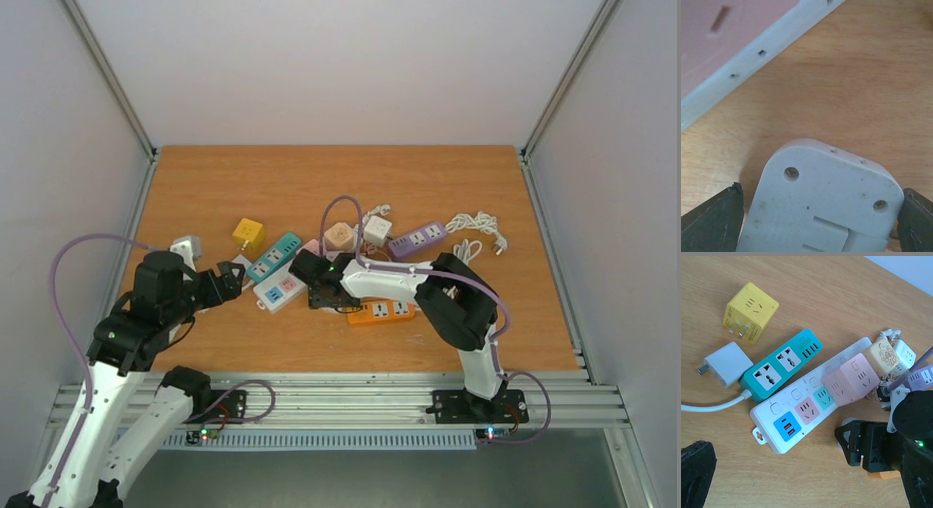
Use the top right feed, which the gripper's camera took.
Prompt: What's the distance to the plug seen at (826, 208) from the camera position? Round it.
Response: Somewhere near 8 cm.

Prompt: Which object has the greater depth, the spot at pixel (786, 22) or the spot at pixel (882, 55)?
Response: The spot at pixel (882, 55) lies farther out.

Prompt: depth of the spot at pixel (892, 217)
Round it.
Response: It's roughly 8 cm from the lens.

